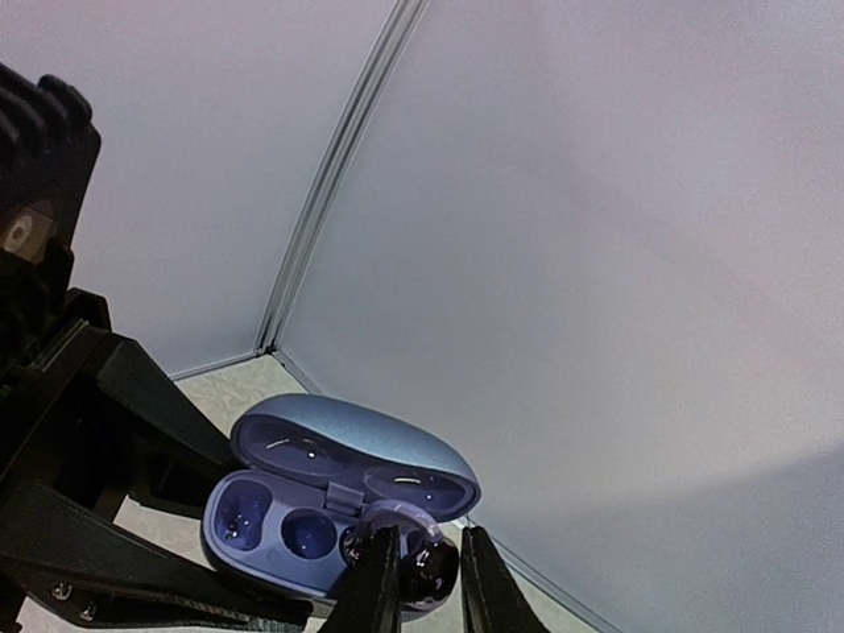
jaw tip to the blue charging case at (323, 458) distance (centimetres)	3
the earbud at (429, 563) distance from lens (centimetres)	9
